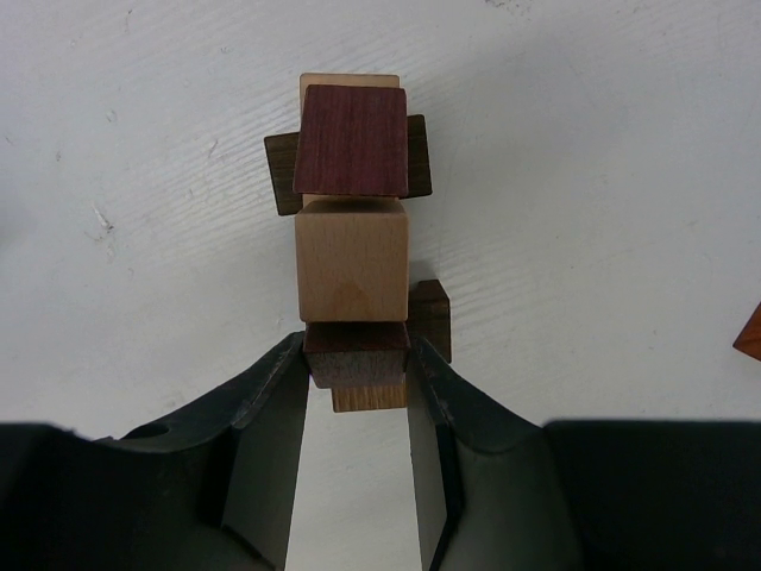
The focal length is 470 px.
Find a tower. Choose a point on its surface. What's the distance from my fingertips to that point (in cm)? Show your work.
Where the fingertips would meet: at (358, 345), depth ≈ 14.9 cm
Tower: at (353, 255), depth ≈ 12.0 cm
Forward = object depth - fingertip depth = 12.0 - 14.9 = -2.9 cm
Right of the fingertips ≈ 0.0 cm
Down from the fingertips ≈ -2.7 cm
Total distance = √(forward² + right² + down²) = √((-2.9)² + 0.0² + (-2.7)²) = 4.0 cm
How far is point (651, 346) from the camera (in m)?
0.23
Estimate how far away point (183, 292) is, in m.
0.22
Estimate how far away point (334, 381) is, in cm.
14.3
